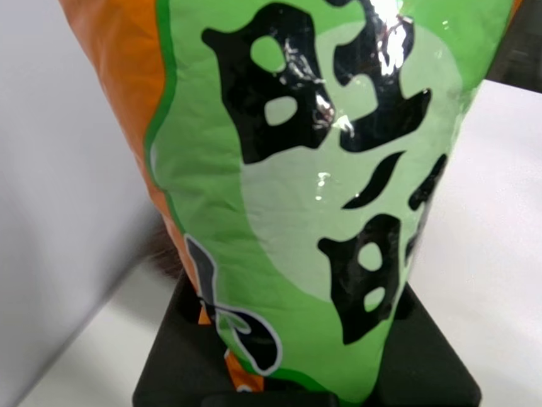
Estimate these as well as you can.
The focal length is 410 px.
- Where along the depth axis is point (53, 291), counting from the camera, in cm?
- Roughly 34.5 cm
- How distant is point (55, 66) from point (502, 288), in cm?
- Roughly 45.9 cm
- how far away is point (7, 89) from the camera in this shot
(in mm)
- Roughly 249 mm
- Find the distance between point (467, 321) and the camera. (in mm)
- Roughly 403 mm
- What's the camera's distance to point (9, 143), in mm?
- Roughly 263 mm
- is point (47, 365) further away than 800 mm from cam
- No
